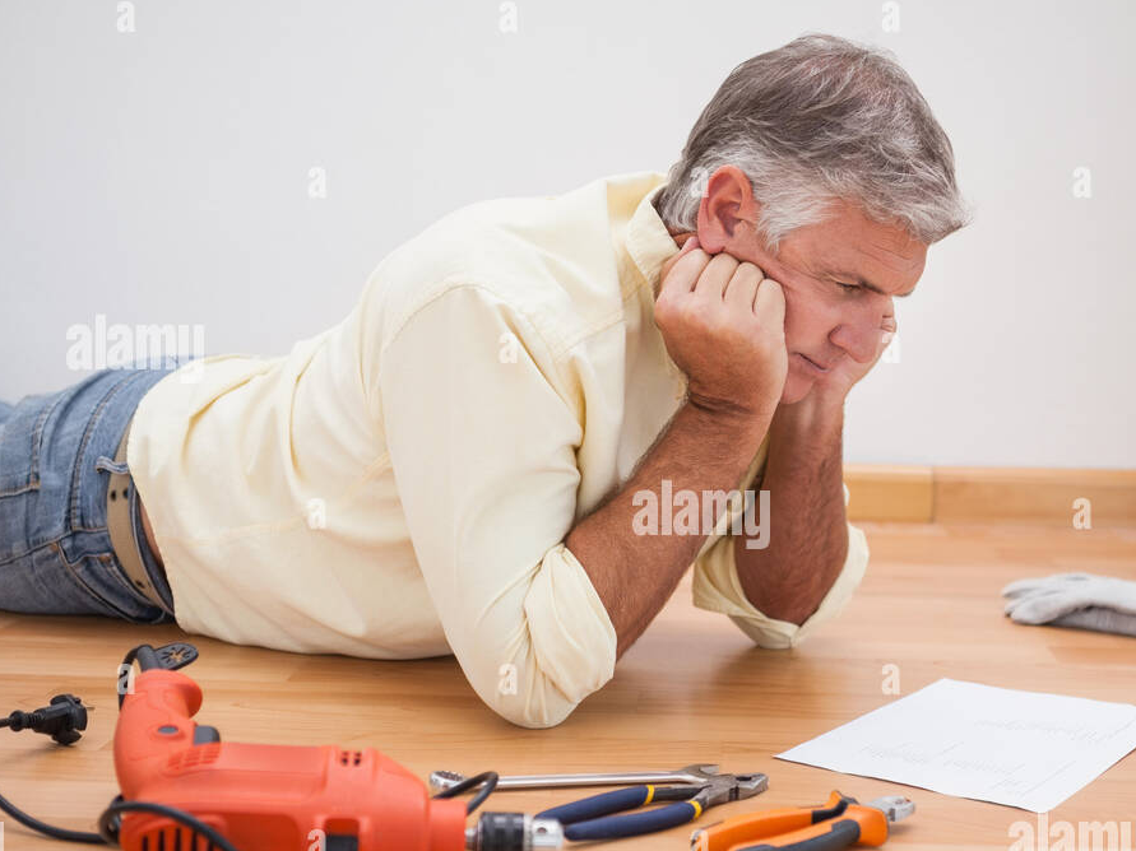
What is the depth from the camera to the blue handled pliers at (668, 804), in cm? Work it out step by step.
Edge pixels: (542, 818), (767, 778)
Real span parallel to the image plane ≈ 17.5 cm
Span in the image = √((767 − 542)² + (818 − 778)²) = 229 px
Focal length ≈ 1350 px
Depth = focal length × real span / span in the image = 1350 × 17.5 / 229 = 103.2 cm
